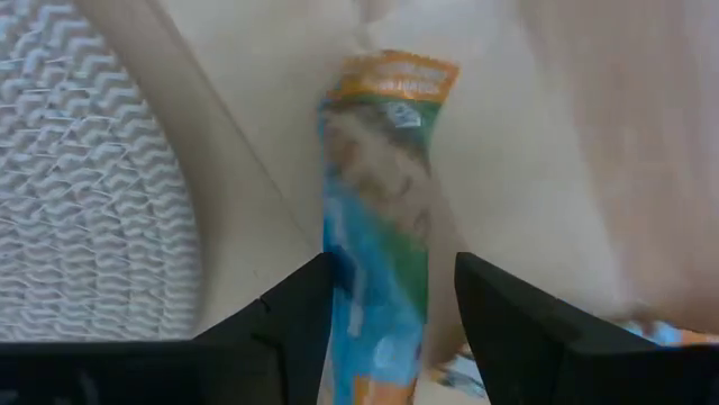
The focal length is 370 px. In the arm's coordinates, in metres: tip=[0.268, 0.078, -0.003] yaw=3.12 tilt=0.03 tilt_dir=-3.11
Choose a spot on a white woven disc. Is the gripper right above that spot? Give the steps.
White woven disc: pixel (101, 257)
Going straight down, the gripper lands at: (396, 266)
Offset right in the image: about -0.089 m
Offset up in the image: about 0.002 m
Image right, in the arm's axes = (cos(yaw), sin(yaw)) = (cos(3.12), sin(3.12)) = (-1.000, 0.022)
Image up, in the arm's axes = (-sin(yaw), cos(yaw)) = (-0.022, -1.000)
Move = offset right * image right + offset up * image up = -0.089 * (-1.000, 0.022) + 0.002 * (-0.022, -1.000) = (0.089, -0.004) m
Target = tip + move = (0.268, 0.078) + (0.089, -0.004) = (0.357, 0.074) m
Distance to move = sqrt(0.089^2 + (-0.004)^2) = 0.089 m
Lined up (within 0.02 m)? 0.089 >= 0.02, so no
